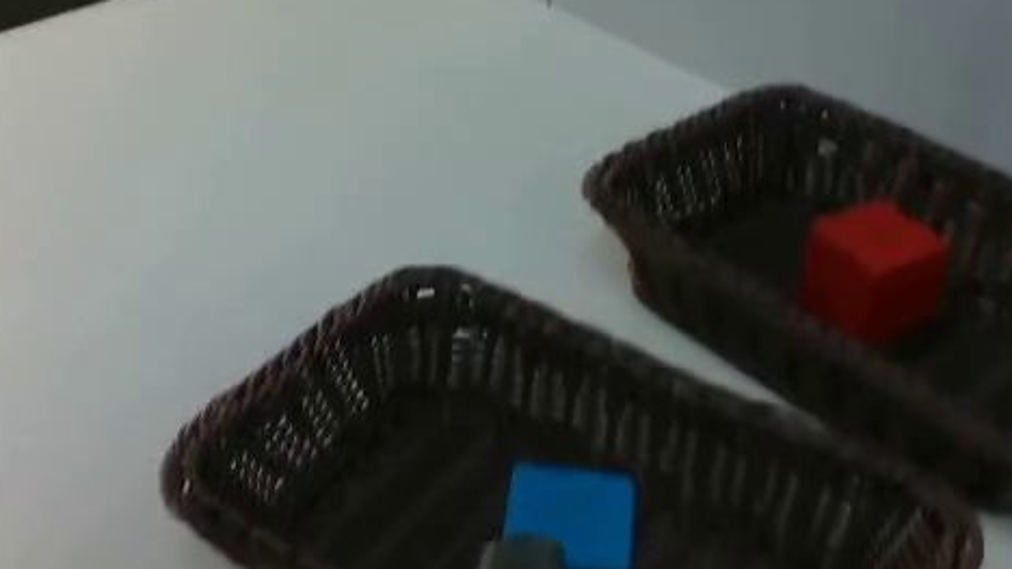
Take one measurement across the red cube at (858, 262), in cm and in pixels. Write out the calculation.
True span ≈ 7.2 cm
Edge pixels: (809, 238), (937, 302)
Apparent span = √((937 - 809)² + (302 - 238)²) = 143 px
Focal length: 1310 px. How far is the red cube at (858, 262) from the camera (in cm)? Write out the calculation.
Depth = focal length · true span / apparent span = 1310 · 7.2 / 143 = 66.0 cm
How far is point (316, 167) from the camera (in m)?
0.826
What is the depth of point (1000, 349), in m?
0.675
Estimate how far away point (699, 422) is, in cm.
57.1
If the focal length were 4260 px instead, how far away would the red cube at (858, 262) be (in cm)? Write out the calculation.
Depth = focal length · true span / apparent span = 4260 · 7.2 / 143 = 214.5 cm
